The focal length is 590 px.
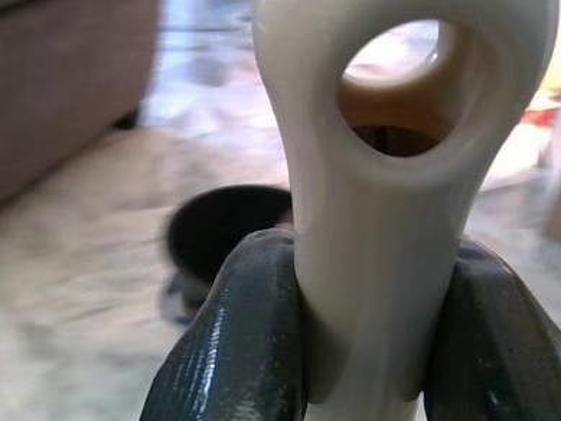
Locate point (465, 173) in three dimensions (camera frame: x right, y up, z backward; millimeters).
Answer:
(21, 4, -67)

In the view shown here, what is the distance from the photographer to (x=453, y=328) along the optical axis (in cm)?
7.6

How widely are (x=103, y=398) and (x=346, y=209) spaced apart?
95.9 cm

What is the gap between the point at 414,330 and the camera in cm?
7.6

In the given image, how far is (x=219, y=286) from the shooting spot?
89 millimetres

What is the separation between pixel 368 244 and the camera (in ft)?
0.22

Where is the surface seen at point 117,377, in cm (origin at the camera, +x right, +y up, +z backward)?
(-26.2, -27.1, -96.5)

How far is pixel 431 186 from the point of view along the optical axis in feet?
0.21

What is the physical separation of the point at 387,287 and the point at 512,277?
2.9cm

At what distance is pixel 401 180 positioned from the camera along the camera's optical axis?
0.203 feet

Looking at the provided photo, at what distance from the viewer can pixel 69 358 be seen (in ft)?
3.25

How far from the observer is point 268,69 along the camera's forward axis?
0.215 ft

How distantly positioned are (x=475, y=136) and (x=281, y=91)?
0.87 inches

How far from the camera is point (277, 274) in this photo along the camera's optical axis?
3.04 inches

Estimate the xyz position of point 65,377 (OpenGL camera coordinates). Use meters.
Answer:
(-0.343, -0.268, -0.961)

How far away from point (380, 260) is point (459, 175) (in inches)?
0.52

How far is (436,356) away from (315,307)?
22 mm
